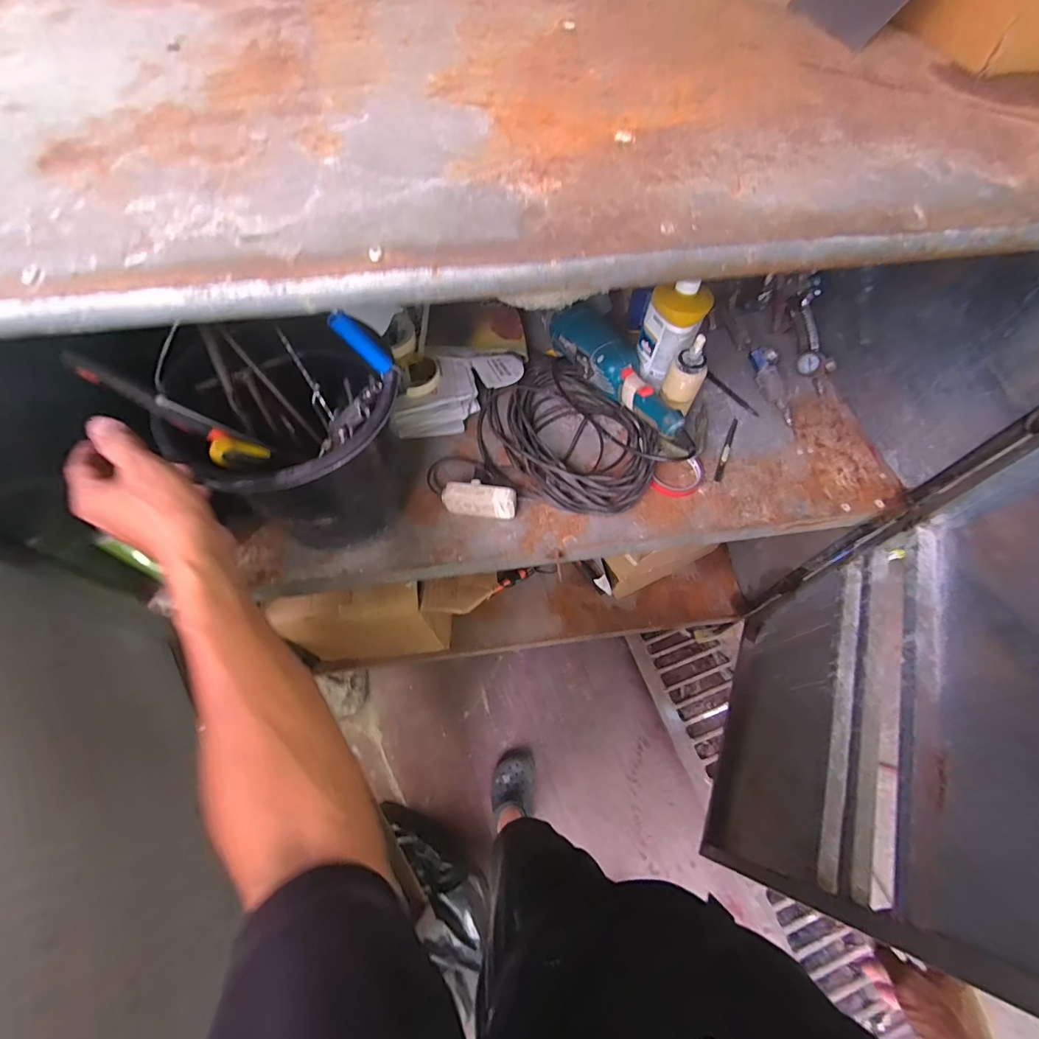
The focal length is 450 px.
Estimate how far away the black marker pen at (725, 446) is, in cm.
75.4
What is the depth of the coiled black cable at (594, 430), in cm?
74.0
